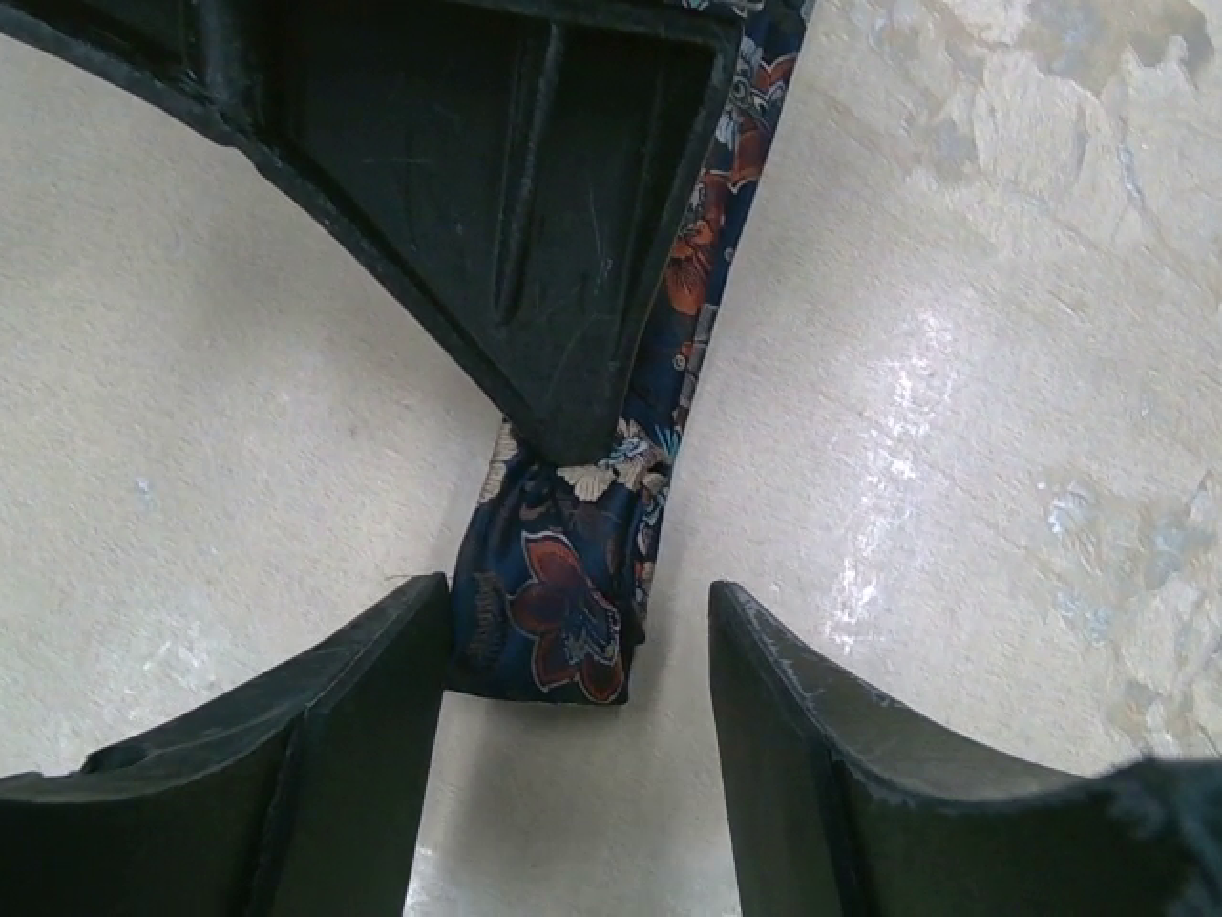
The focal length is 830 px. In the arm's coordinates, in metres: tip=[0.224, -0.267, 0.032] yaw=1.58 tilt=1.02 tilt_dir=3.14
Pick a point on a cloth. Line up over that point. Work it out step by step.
Cloth: pixel (558, 545)
Where the gripper would land: (577, 598)
Offset right in the image ≈ -0.004 m
Offset up in the image ≈ 0.009 m
Image right, in the arm's axes = (cos(yaw), sin(yaw)) = (cos(1.58), sin(1.58)) = (-0.009, 1.000)
Image up, in the arm's axes = (-sin(yaw), cos(yaw)) = (-1.000, -0.009)
Move = offset right * image right + offset up * image up = -0.004 * (-0.009, 1.000) + 0.009 * (-1.000, -0.009) = (-0.009, -0.004) m
Target = tip + move = (0.224, -0.267) + (-0.009, -0.004) = (0.215, -0.271) m
Length of the move = sqrt((-0.009)^2 + (-0.004)^2) = 0.010 m
Lined up to begin with (within 0.02 m)? 0.010 < 0.02, so yes
